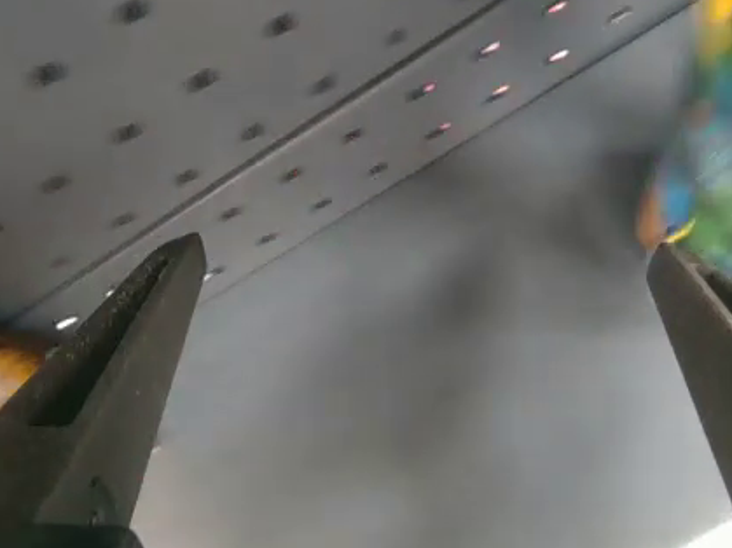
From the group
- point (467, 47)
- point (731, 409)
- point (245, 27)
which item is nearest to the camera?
point (731, 409)

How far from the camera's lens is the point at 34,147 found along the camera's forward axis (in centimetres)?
14.9

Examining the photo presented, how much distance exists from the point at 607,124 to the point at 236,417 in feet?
0.584

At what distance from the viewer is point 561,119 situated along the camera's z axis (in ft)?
0.711

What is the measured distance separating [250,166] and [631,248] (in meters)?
0.134

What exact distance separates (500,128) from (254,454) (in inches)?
6.11

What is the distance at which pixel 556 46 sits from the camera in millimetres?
200

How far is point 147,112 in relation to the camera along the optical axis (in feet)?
0.508

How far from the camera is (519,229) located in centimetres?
21.0

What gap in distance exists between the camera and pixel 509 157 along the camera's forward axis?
0.219m

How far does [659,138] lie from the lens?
0.206 m

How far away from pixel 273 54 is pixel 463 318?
107mm

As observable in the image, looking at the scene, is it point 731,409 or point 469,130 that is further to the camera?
point 469,130

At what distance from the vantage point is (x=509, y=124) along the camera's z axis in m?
0.222

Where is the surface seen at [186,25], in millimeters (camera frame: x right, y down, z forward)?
(-43, -60, 139)

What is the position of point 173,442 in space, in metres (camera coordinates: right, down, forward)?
(-0.075, 0.066, 0.221)

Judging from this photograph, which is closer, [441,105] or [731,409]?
[731,409]

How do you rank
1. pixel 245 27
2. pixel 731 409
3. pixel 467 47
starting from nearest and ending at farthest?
pixel 731 409 → pixel 245 27 → pixel 467 47

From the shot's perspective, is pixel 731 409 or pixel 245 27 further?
pixel 245 27

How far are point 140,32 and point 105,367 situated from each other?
0.281 feet

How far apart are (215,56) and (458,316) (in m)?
0.116

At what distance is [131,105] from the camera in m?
0.151

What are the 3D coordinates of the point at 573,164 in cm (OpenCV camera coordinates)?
(7.8, -4.1, 21.1)
